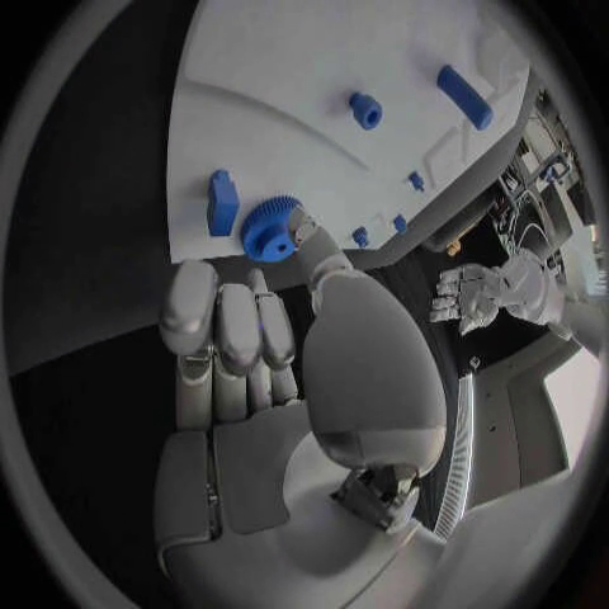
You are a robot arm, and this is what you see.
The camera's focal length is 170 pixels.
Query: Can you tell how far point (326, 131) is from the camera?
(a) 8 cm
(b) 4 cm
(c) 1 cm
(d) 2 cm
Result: a
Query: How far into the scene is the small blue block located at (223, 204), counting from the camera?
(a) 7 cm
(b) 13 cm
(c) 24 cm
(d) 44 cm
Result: a
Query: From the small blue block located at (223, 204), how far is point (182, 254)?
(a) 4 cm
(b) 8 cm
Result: b
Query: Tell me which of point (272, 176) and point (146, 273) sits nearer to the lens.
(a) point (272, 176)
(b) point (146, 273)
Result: a
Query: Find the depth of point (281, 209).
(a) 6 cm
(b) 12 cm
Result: b
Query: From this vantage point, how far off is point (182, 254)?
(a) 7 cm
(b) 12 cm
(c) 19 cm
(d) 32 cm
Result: b
